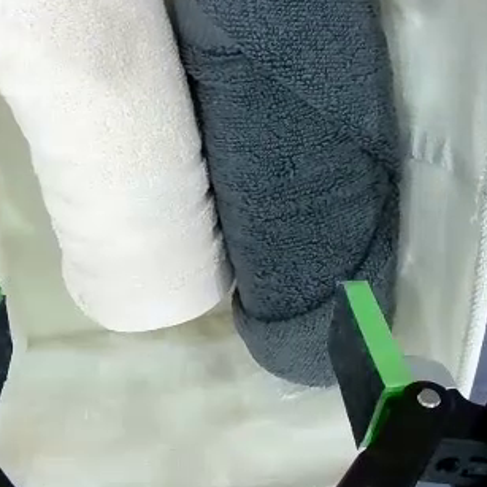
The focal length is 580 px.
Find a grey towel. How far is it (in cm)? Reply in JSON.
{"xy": [283, 46], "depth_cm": 19.8}
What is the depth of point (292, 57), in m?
0.199
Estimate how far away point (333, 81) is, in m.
0.203
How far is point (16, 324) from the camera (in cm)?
31.2
